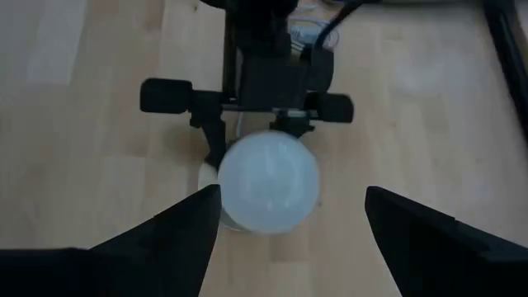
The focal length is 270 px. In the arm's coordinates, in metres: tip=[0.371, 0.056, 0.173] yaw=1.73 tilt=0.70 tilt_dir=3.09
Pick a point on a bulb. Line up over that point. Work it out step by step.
Bulb: at (268, 183)
Going straight down, the gripper lands at: (245, 222)
Offset right in the image ≈ -0.002 m
Offset up in the image ≈ 0.013 m
Image right, in the arm's axes = (cos(yaw), sin(yaw)) = (cos(1.73), sin(1.73)) = (-0.159, 0.987)
Image up, in the arm's axes = (-sin(yaw), cos(yaw)) = (-0.987, -0.159)
Move = offset right * image right + offset up * image up = -0.002 * (-0.159, 0.987) + 0.013 * (-0.987, -0.159) = (-0.013, -0.004) m
New position = tip + move = (0.371, 0.056) + (-0.013, -0.004) = (0.358, 0.052) m
Length of the move = sqrt((-0.013)^2 + (-0.004)^2) = 0.014 m
Lined up before moving (within 0.02 m)? 0.014 < 0.02, so yes
